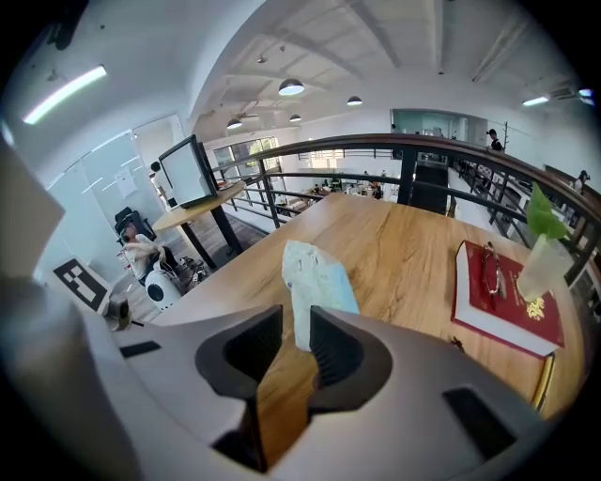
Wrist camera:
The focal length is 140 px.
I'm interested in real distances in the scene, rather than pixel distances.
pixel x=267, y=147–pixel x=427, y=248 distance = 249 inches
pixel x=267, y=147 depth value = 201 inches
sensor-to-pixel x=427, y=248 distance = 10 inches
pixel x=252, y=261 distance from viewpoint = 13 inches
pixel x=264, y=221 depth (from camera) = 82 inches
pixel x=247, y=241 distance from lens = 71 inches
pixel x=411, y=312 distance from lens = 7 inches
